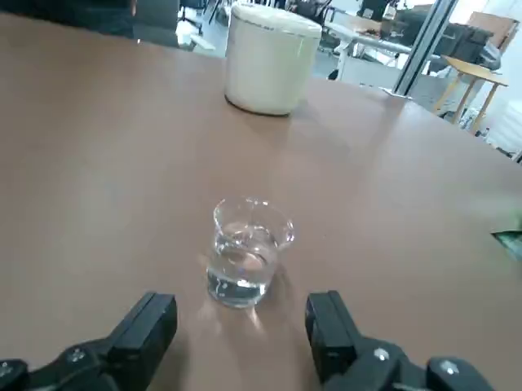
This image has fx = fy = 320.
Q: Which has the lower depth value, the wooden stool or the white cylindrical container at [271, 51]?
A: white cylindrical container
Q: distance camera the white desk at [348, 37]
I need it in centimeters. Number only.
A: 233.3
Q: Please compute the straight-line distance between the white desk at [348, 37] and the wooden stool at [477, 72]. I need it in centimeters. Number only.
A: 104.4
